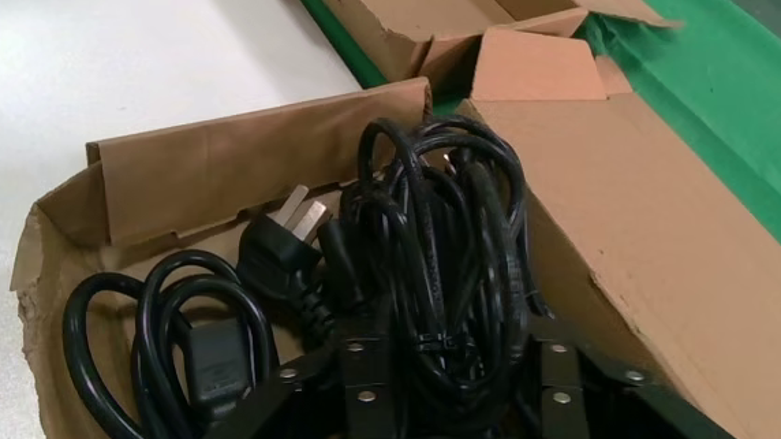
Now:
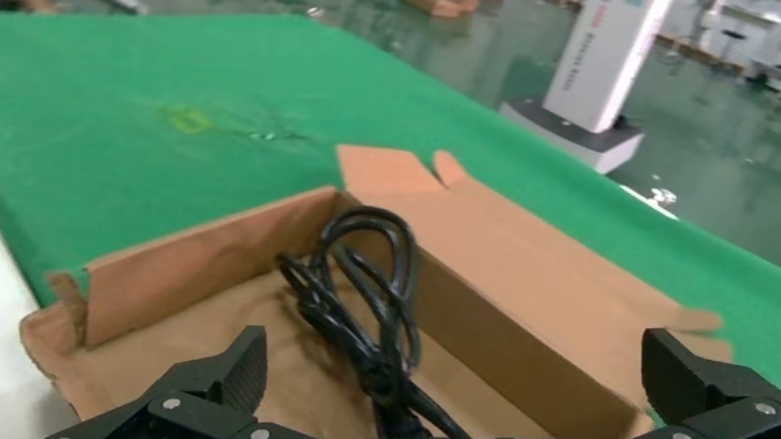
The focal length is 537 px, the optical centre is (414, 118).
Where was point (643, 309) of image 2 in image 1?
[627, 5]
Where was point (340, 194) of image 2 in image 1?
out of view
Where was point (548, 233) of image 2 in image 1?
out of view
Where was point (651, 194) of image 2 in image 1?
hidden
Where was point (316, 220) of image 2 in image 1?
out of view
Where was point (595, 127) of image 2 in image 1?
out of view
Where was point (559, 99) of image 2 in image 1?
out of view
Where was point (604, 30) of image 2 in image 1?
out of view
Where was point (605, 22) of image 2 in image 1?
out of view
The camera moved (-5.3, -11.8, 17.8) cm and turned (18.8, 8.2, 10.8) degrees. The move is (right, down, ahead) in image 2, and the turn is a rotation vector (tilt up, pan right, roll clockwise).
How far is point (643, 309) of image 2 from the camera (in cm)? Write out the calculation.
Match in image 1: (627, 5)
Lens distortion: small
With the camera's turn undone = (627, 5) rotated by (-18.8, -8.2, -10.8) degrees = (531, 155)
Shift in y = 155 − 309 = -154 px
Pixels from centre = 155 − 118 = 37 px
Depth = (focal length × move down − pixels from centre × move ahead) / shift = (537 × (-11.8) − 37 × 17.8) / (-154) = (-6336.6 − 658.6) / (-154) = -6995.2 / (-154) = 45.4 cm
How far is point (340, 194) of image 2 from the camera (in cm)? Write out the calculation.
Match in image 1: out of view, so can't triangulate
Depth by eye ≈ 39.2 cm
